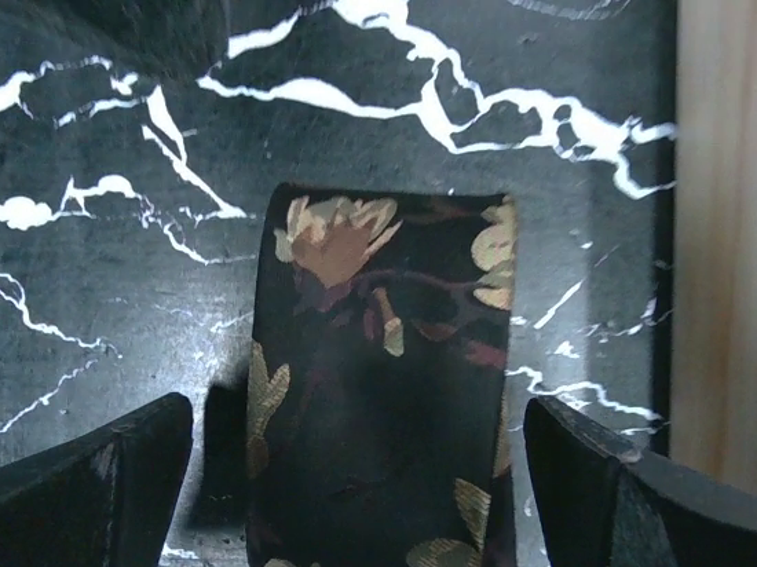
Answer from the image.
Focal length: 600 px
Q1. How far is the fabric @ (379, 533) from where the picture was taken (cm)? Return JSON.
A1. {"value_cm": 11.6}

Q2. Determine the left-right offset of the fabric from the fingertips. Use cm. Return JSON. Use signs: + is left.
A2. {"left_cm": -0.6}

